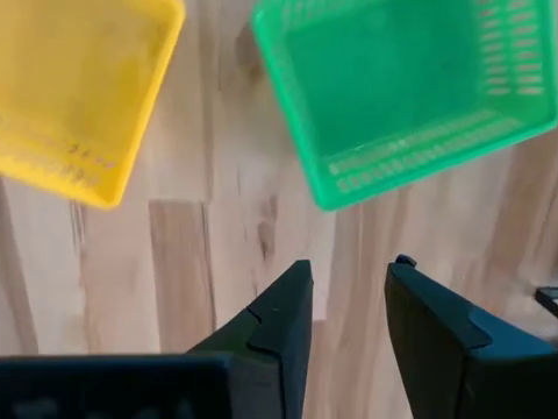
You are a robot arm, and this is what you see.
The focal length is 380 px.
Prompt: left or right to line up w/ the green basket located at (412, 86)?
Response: right

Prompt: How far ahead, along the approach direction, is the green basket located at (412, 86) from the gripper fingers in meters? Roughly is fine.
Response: 0.17 meters

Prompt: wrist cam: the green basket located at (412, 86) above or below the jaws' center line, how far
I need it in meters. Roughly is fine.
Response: up 0.05 meters

